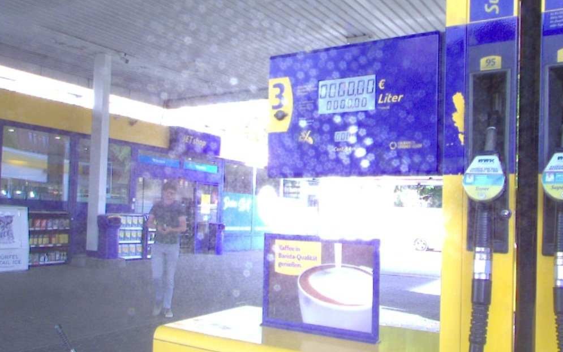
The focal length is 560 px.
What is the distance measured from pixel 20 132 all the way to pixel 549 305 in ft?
37.6

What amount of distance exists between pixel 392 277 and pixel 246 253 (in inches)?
220

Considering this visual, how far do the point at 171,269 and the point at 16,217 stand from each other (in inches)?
177

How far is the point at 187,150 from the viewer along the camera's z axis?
52.0 feet

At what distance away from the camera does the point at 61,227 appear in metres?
11.7

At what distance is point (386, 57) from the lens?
4.97 ft

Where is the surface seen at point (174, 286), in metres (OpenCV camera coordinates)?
(-1.53, 1.51, 7.79)

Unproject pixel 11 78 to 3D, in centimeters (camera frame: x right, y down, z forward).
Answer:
(-2509, -864, 5081)

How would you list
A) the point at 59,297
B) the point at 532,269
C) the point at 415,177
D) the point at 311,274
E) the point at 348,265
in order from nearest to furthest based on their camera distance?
the point at 415,177 → the point at 532,269 → the point at 59,297 → the point at 311,274 → the point at 348,265

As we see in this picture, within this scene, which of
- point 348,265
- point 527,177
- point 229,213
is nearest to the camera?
point 527,177

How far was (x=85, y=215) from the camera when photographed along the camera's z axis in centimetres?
1292

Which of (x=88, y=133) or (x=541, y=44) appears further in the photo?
(x=88, y=133)

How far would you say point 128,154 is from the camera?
17.2 m

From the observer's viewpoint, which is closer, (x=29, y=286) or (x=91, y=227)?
(x=29, y=286)

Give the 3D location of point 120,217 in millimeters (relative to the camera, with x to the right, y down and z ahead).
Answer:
(-3592, 895, 12195)

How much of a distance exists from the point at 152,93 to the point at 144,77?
72.9 inches

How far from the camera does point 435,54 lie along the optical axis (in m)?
1.27

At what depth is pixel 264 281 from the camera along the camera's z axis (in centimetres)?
1170

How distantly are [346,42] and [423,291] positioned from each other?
10.5m

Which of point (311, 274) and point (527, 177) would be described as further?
point (311, 274)

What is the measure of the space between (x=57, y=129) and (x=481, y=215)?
12381mm

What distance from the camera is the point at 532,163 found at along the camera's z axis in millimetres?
1246

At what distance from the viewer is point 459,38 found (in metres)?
1.21
